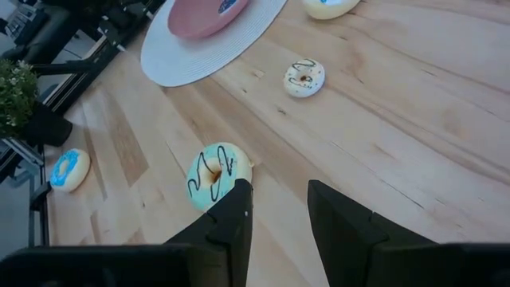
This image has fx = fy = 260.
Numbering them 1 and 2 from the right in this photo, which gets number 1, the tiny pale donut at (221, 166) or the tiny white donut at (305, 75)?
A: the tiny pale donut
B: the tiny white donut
B
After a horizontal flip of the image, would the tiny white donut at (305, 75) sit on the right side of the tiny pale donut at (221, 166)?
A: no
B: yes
A
